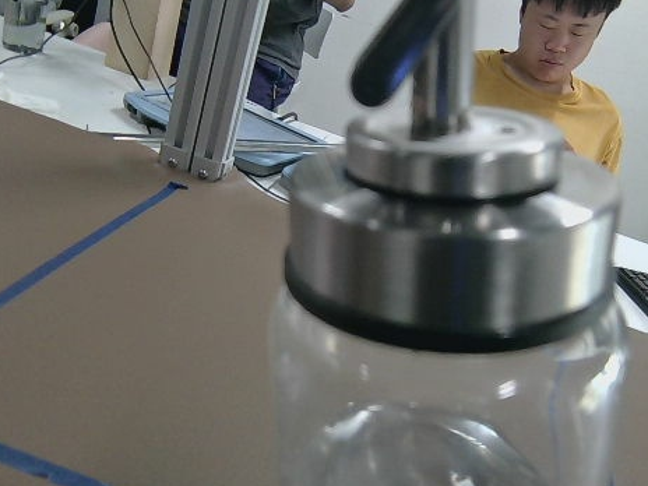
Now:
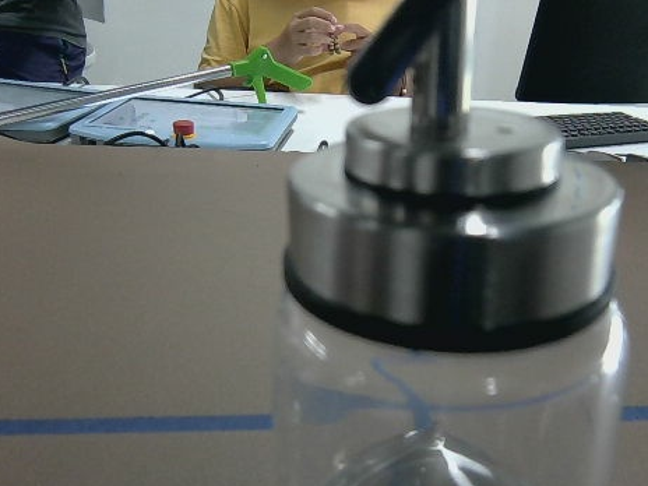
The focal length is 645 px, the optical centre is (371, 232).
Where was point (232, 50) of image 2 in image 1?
hidden
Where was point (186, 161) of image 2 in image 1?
hidden
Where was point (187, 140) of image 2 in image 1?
hidden
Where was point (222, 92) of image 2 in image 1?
hidden
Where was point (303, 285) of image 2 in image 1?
on the gripper
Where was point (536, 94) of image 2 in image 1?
out of view
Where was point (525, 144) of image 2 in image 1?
moved
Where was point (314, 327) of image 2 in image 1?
moved
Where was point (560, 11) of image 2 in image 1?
out of view
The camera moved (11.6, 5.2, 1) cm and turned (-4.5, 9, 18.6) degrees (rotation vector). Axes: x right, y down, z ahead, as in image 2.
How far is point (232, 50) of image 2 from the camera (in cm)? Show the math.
Match in image 1: hidden, so can't triangulate
Depth by eye ≈ 144.5 cm
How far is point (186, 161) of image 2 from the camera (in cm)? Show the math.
Match in image 1: hidden, so can't triangulate
Depth by eye ≈ 61.5 cm
